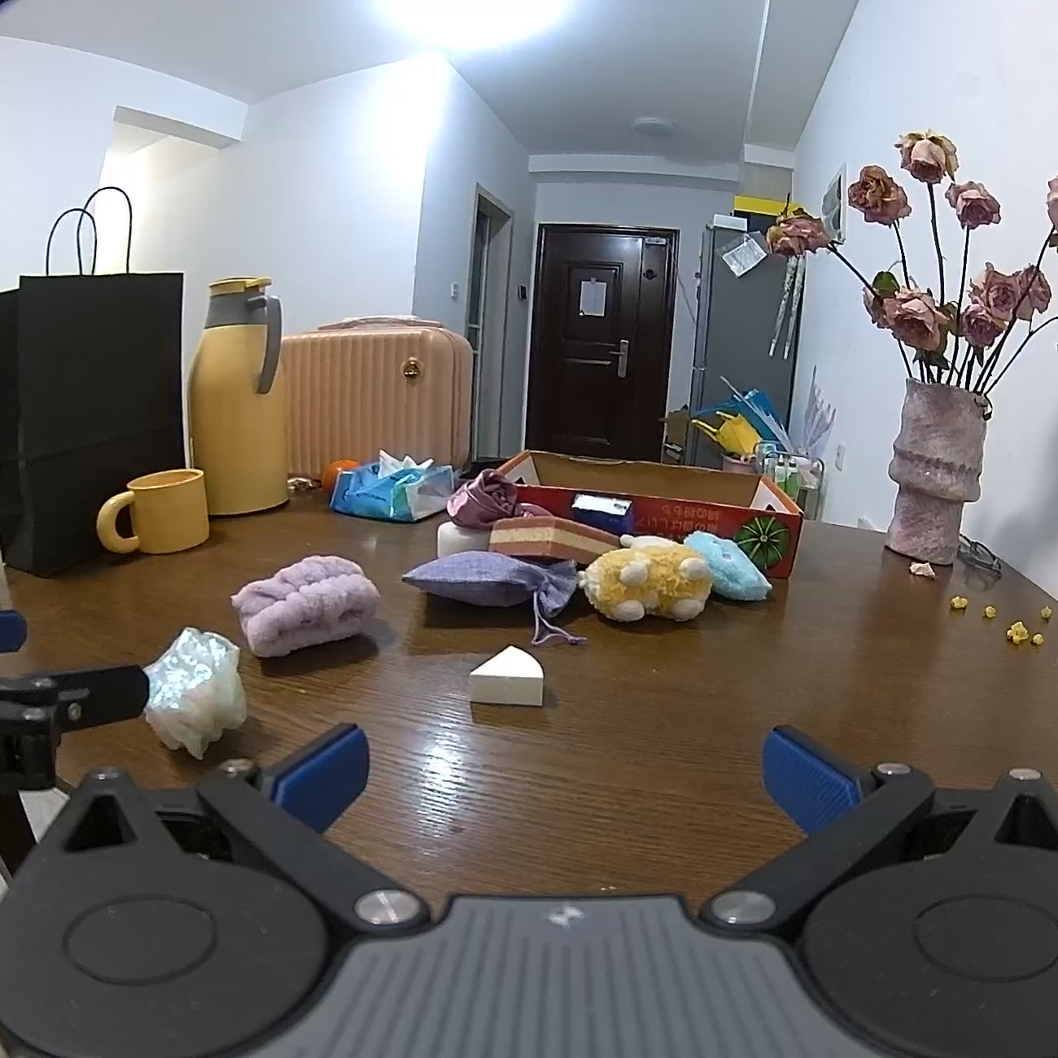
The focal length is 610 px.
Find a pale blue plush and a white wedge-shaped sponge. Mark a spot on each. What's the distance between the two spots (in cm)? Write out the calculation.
Pale blue plush: at (724, 565), depth ≈ 53.2 cm
White wedge-shaped sponge: at (509, 677), depth ≈ 35.9 cm
Gap in the image plane ≈ 19.0 cm
Depth gap = 53.2 − 35.9 = 17.3 cm
Distance = √(gap in the image plane² + depth gap²) = √(19.0² + 17.3²) = 25.7 cm
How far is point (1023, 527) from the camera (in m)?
0.76
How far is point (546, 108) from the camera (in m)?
3.14
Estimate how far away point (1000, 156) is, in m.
0.69
